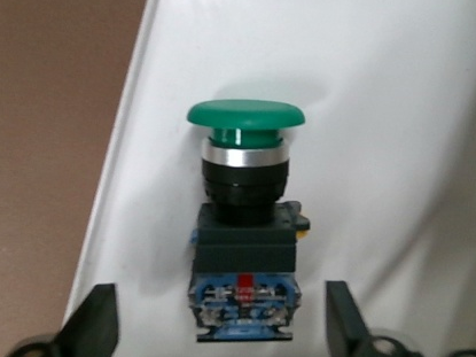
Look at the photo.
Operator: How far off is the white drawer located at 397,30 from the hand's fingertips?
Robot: 0.155 meters
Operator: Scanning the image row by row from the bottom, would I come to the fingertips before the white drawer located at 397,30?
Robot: yes
